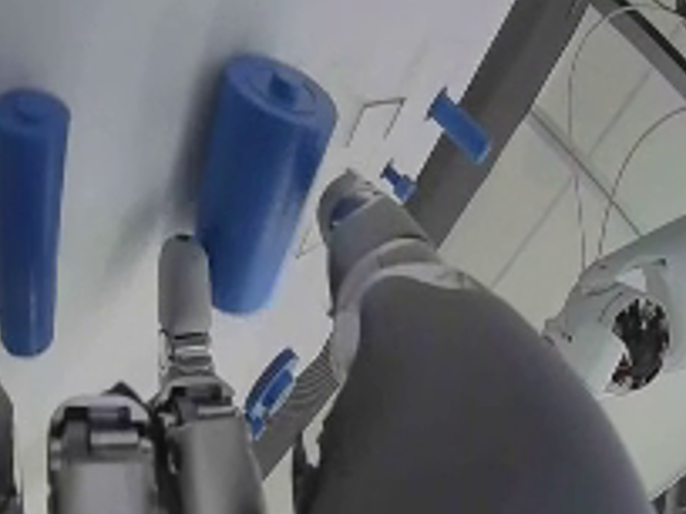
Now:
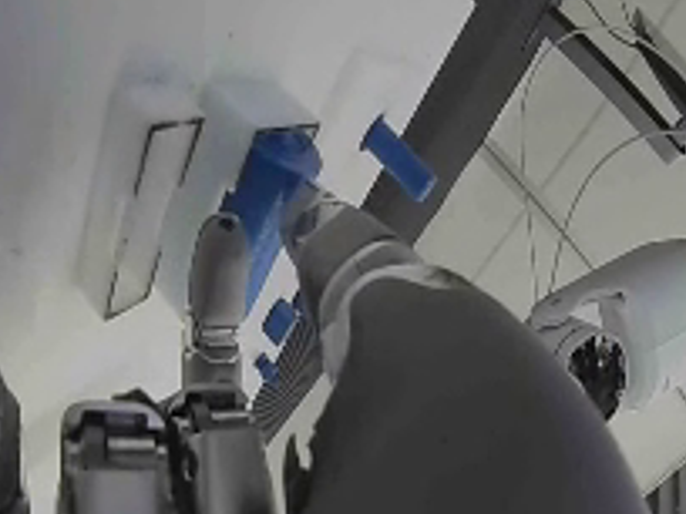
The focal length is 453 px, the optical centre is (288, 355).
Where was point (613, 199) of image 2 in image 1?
[660, 167]
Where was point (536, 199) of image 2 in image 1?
[583, 166]
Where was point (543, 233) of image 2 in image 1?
[590, 199]
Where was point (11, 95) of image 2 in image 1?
[194, 71]
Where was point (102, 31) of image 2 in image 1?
[256, 27]
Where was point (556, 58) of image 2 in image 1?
[603, 27]
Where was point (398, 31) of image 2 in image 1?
[456, 15]
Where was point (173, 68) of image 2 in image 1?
[296, 54]
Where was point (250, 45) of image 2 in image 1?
[348, 35]
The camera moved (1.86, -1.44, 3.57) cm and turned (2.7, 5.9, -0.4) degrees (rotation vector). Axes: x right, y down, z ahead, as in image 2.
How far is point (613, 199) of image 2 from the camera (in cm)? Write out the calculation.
In image 1: (660, 167)
Lens distortion: too large to triangulate
Depth by eye ~ 116.9 cm
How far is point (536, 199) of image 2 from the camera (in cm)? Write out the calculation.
In image 1: (583, 166)
Lens distortion: too large to triangulate
Depth by eye ~ 130.7 cm
